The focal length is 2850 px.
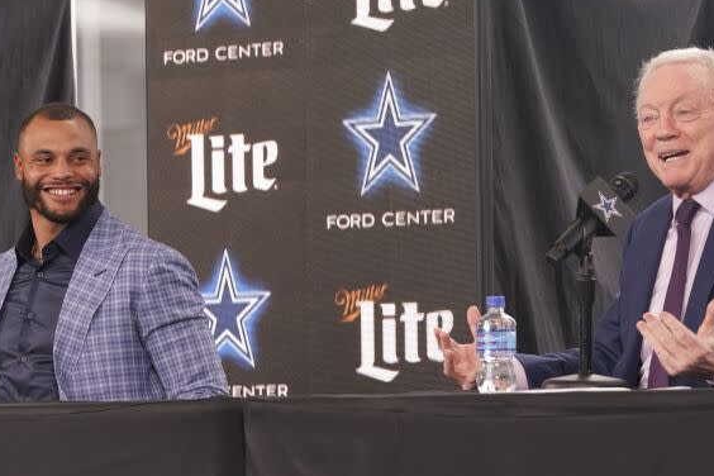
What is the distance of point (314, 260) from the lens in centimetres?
914

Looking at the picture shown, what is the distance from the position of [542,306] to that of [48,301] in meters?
2.87

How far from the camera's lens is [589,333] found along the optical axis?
5.05m

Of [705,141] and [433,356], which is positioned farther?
[433,356]

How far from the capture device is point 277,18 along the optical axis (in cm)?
935

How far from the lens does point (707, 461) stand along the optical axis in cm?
357

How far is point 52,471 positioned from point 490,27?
485 centimetres

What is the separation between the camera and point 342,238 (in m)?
9.06

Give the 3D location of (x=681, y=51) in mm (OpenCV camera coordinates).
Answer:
(717, -412, 6271)

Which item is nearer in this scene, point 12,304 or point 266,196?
point 12,304

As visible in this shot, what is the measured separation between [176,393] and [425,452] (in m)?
2.72

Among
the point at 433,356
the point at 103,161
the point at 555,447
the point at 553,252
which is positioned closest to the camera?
the point at 555,447

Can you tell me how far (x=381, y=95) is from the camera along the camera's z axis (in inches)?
356

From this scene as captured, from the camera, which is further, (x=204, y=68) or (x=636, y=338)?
(x=204, y=68)

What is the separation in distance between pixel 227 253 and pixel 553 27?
4.36 feet

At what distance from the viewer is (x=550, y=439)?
374 cm

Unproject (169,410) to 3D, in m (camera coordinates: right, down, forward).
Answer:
(-0.27, 0.25, 4.06)

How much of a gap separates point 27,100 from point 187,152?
2.04m

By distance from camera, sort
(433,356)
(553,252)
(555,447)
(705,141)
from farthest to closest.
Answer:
(433,356) → (705,141) → (553,252) → (555,447)

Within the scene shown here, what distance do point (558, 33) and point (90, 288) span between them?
10.9 ft

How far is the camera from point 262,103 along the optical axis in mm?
9364

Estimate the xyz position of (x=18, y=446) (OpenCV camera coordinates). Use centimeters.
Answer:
(-50, 30, 417)

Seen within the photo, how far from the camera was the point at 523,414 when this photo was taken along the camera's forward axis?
3.77 m
